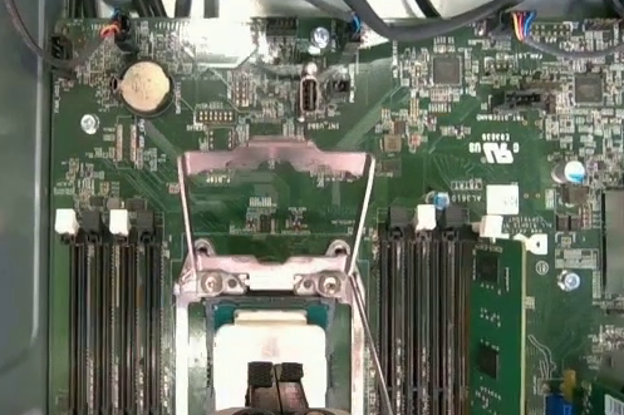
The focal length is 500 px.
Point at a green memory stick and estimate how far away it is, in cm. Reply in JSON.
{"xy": [495, 351], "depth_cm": 17.7}
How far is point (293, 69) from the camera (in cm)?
20.4
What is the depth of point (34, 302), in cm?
19.5
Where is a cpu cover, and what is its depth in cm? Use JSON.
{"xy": [275, 152], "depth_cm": 20.1}
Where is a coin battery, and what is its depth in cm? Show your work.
Location: (146, 85)
Opposite edges: (127, 67), (165, 108)
Size in pixels = sqrt((165 - 127)^2 + (108 - 67)^2) = 56 px
Physical size ≈ 2.3 cm
Depth = focal length * physical size / size in pixels = 500 * 2.3 / 56 = 20.5 cm
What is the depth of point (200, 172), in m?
0.202
